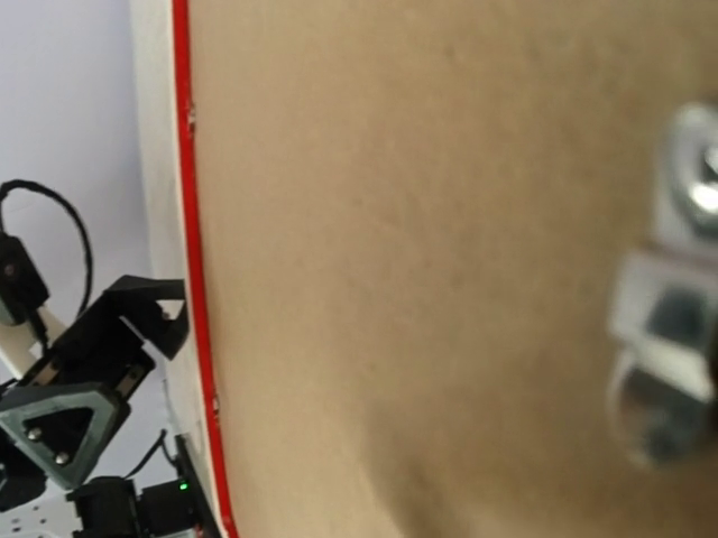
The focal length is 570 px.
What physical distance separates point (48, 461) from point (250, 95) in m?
0.237

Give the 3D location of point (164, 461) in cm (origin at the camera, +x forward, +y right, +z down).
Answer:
(84.9, -29.7, 30.1)

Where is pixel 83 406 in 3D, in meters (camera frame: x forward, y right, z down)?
(0.281, -0.142, 0.072)

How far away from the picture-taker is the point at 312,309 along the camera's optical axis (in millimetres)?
181

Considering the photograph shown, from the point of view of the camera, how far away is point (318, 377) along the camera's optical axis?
0.609 feet

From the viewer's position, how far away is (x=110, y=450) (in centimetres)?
82.2

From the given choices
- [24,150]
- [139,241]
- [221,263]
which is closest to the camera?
[221,263]

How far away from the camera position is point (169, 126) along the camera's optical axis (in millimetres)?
458

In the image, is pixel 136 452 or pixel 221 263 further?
pixel 136 452

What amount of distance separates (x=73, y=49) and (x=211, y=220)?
0.471 m

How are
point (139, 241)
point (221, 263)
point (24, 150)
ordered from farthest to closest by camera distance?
point (139, 241) > point (24, 150) > point (221, 263)

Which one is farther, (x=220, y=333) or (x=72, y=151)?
(x=72, y=151)

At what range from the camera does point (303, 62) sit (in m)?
0.158

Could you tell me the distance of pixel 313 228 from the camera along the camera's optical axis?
169mm

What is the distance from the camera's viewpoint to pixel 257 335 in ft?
0.820

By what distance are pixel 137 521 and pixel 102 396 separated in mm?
406

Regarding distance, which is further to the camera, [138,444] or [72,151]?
[138,444]

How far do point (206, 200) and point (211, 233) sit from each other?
19mm

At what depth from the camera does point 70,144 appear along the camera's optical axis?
0.655 metres

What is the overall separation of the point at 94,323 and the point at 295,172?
9.97 inches

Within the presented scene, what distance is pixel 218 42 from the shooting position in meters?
0.241

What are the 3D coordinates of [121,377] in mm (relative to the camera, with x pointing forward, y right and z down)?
(368, -157, 73)

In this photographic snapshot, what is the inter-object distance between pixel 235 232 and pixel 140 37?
0.437 m
